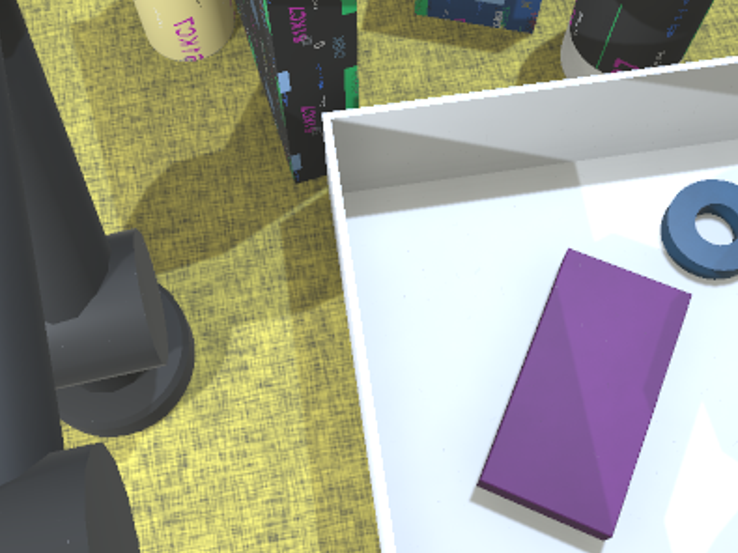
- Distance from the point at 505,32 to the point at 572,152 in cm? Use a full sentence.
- The distance of the point at 572,152 from the point at 505,32 is about 12.5 cm.
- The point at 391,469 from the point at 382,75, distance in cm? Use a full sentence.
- The straight-line distance between the point at 391,469 and the point at 382,75 is 30.9 cm.
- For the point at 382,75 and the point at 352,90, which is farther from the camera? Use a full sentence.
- Of the point at 382,75 and the point at 352,90, the more remote from the camera is the point at 382,75.
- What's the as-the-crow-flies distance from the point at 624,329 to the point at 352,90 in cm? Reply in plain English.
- Straight-line distance, the point at 624,329 to the point at 352,90: 24.4 cm.
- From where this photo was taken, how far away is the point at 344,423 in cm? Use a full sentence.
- The depth of the point at 344,423 is 69.8 cm.
